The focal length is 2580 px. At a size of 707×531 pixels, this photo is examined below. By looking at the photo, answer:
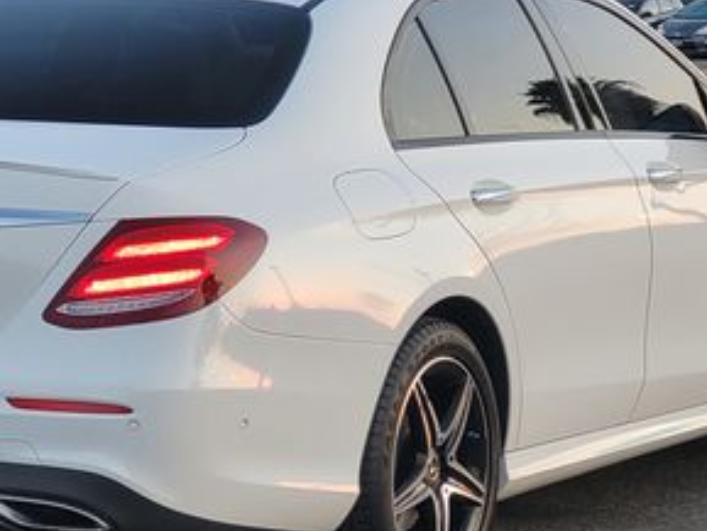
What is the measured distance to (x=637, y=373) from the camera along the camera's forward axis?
6936 millimetres

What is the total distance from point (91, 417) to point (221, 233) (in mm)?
483

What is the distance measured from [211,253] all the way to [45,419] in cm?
49

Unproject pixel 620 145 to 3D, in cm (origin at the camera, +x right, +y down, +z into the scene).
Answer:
(72, -32, 704)

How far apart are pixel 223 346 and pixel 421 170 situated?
3.00 feet

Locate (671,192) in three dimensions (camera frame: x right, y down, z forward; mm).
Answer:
(873, -202, 7156)

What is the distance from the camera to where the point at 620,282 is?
269 inches

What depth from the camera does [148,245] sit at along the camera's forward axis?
539 cm

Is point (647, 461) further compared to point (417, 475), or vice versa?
point (647, 461)

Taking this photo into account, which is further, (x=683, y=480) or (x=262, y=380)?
(x=683, y=480)

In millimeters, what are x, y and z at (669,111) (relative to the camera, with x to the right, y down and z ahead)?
(905, -443, 7469)

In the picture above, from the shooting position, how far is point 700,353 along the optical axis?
23.9ft

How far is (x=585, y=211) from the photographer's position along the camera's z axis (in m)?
6.69

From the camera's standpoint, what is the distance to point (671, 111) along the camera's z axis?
7.47m

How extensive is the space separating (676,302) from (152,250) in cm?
217

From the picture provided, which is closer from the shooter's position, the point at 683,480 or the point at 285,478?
the point at 285,478

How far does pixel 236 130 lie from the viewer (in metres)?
5.77

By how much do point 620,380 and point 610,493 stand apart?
953mm

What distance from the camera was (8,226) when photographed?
213 inches

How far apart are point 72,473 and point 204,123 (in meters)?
0.93

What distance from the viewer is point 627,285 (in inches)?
270
